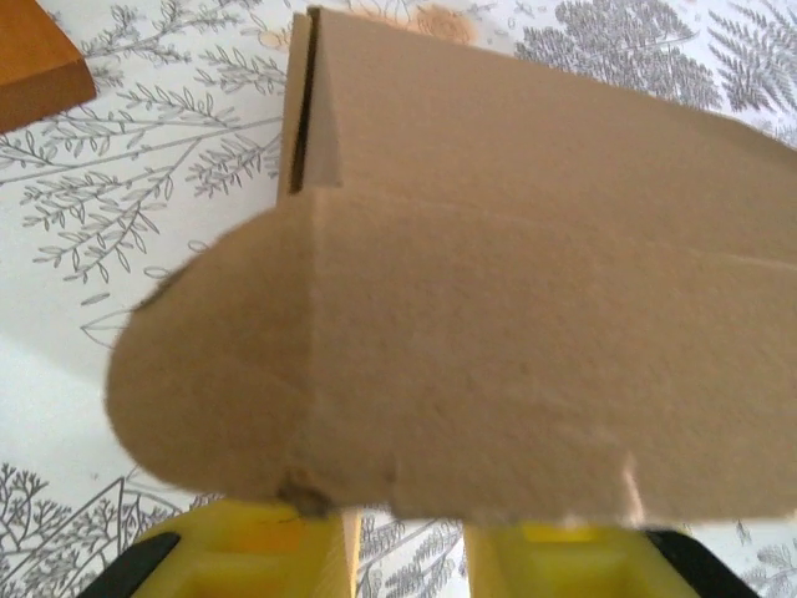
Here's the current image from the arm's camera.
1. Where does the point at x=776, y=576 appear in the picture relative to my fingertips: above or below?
In the picture, the point at x=776, y=576 is below the fingertips.
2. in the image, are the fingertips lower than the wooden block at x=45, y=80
Yes.
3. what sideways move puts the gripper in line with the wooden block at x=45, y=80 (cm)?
Estimate: 11.6 cm left.
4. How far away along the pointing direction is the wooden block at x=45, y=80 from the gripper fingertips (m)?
Approximately 0.098 m.
